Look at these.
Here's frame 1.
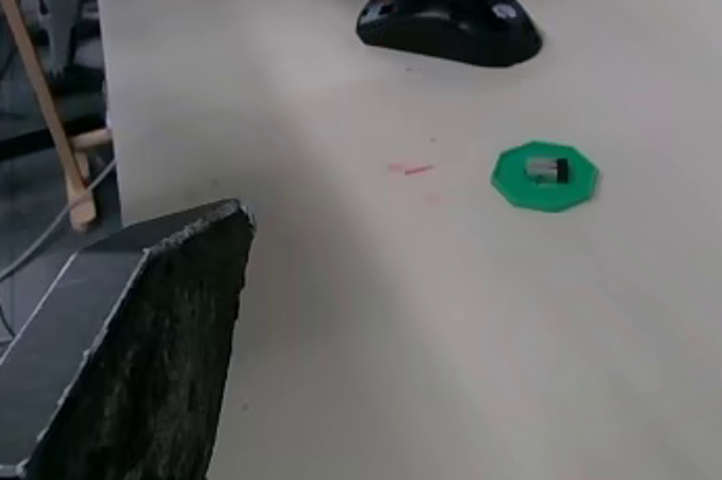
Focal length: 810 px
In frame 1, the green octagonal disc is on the right.
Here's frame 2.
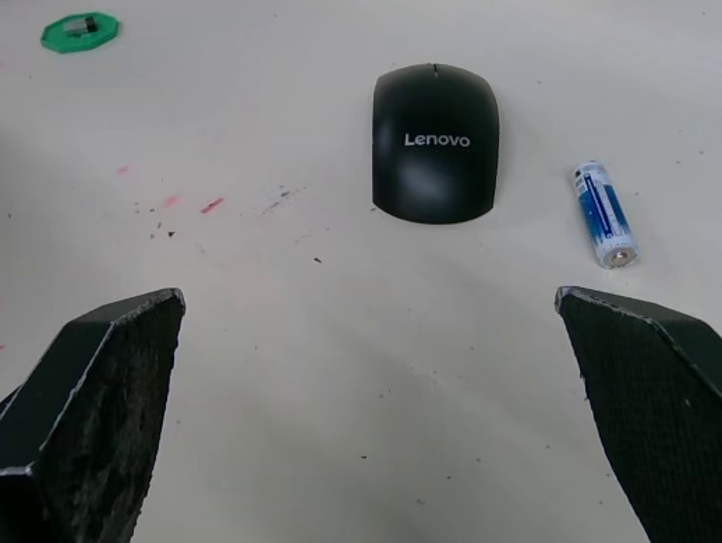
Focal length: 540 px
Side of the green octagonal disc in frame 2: left.
